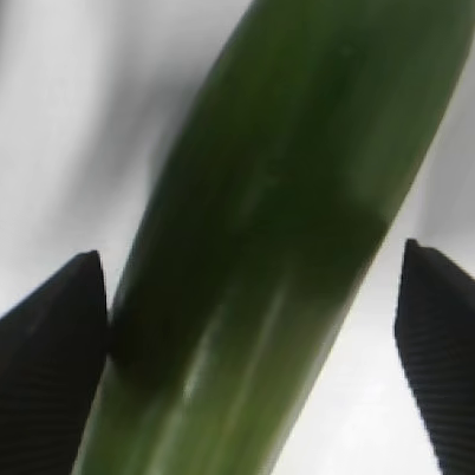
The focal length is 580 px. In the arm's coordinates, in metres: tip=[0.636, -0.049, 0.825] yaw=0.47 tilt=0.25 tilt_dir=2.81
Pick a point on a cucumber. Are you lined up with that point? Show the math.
Cucumber: pixel (295, 158)
Going straight down, the gripper lands at: (254, 292)
Gap right in the image: about 0.009 m
Gap up in the image: about 0.030 m
Image right, in the arm's axes = (cos(yaw), sin(yaw)) = (cos(0.47), sin(0.47)) = (0.892, 0.453)
Image up, in the arm's axes = (-sin(yaw), cos(yaw)) = (-0.453, 0.892)
Move = gap right * image right + gap up * image up = 0.009 * (0.892, 0.453) + 0.030 * (-0.453, 0.892) = (-0.006, 0.031) m
New position = tip + move = (0.636, -0.049) + (-0.006, 0.031) = (0.630, -0.018) m
Distance to move = sqrt((-0.006)^2 + 0.031^2) = 0.032 m
Lined up (within 0.02 m)? 0.032 >= 0.02, so no
